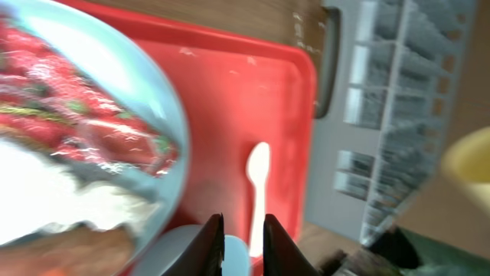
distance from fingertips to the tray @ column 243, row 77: 0.186 meters
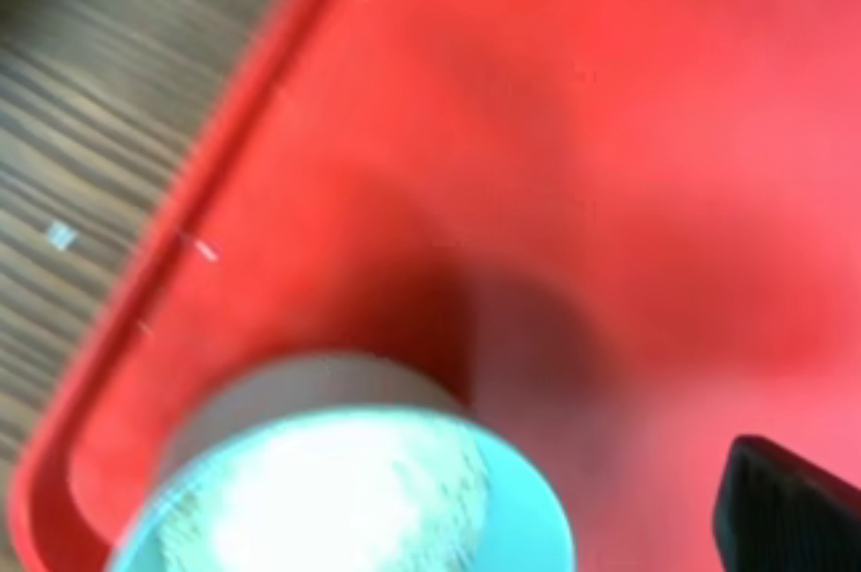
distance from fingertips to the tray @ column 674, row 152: 0.178 meters
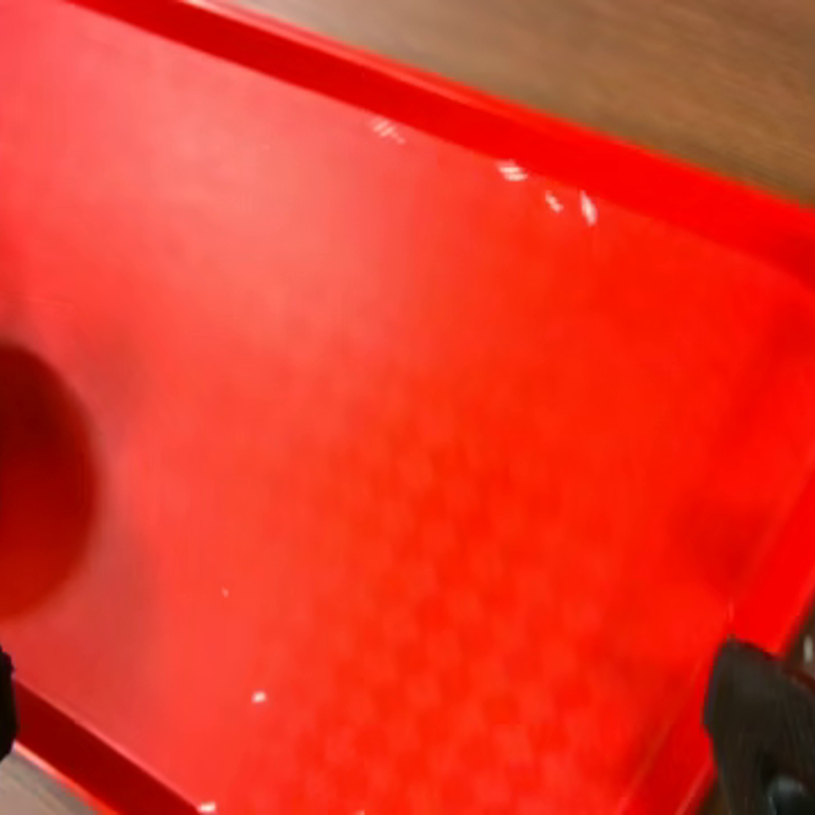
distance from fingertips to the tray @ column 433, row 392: 0.171 meters
